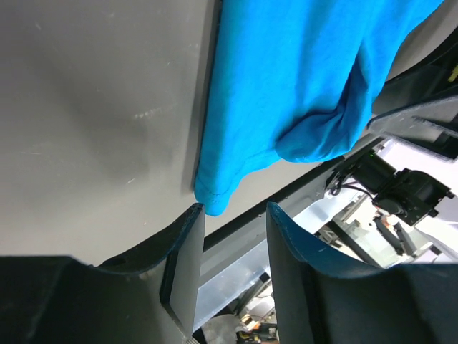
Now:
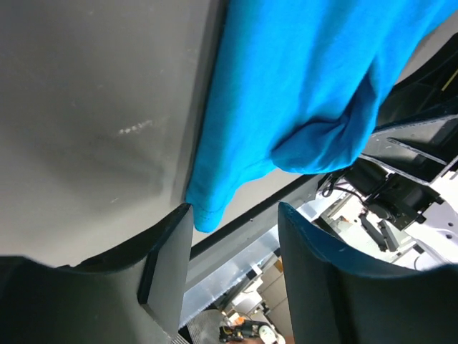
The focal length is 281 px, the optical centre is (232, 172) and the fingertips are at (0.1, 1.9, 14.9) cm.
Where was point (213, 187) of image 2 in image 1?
[218, 170]
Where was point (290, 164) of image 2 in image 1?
[294, 155]
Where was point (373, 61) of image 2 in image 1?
[361, 53]
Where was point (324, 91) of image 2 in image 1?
[317, 83]
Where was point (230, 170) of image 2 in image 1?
[233, 154]
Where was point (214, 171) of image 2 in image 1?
[218, 154]
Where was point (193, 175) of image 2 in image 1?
[200, 161]
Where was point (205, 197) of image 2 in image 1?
[211, 180]
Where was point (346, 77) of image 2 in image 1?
[336, 68]
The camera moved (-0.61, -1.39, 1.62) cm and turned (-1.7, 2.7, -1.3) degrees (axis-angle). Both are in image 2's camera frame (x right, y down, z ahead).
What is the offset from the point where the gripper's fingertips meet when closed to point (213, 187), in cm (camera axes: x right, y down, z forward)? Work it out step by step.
Match in image 1: (218, 170)
Lens distortion: small
Corrected for the turn = (218, 170) rotated by (1.7, -2.7, 1.3) degrees = (205, 161)
Shift in y = 161 - 187 = -26 px
Pixels from centre = 161 - 172 = -11 px
Depth = (focal length · move down - pixels from centre · move ahead) / shift = (281 · (-1.39) - (-11) · 1.62) / (-26) = (-390.59 - (-17.82)) / (-26) = -372.77 / (-26) = 14.3 cm
Right of the camera = (x - centre x) · depth / focal length = (213 - 232) · 14.3 / 281 = -1.0 cm
Down from the camera = (y - centre y) · depth / focal length = (187 - 172) · 14.3 / 281 = 0.8 cm
From the fingertips = (right, down, depth) - fingertips = (-1.0, 0.8, 14.3) - (0.1, 1.9, 14.9) = (-1.1, -1.1, -0.6) cm
Is that point where the fingertips would close? maybe
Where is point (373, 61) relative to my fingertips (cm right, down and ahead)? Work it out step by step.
Match in image 1: (361, 53)
Lens distortion: small
Corrected for the turn = (361, 53) rotated by (1.7, -2.7, 1.3) degrees = (350, 48)
Shift in x = 350 - 373 = -23 px
Pixels from centre = 350 - 232 = 118 px
Depth = (focal length · move right - pixels from centre · move ahead) / shift = (281 · (-0.61) - 118 · 1.62) / (-23) = (-171.41 - 191.16) / (-23) = -362.57 / (-23) = 15.8 cm
Right of the camera ≈ 8.1 cm
Down from the camera ≈ -6.3 cm
From the fingertips = (right, down, depth) - fingertips = (8.1, -6.3, 15.8) - (0.1, 1.9, 14.9) = (8.0, -8.2, 0.9) cm
Is that point where the fingertips would close? no
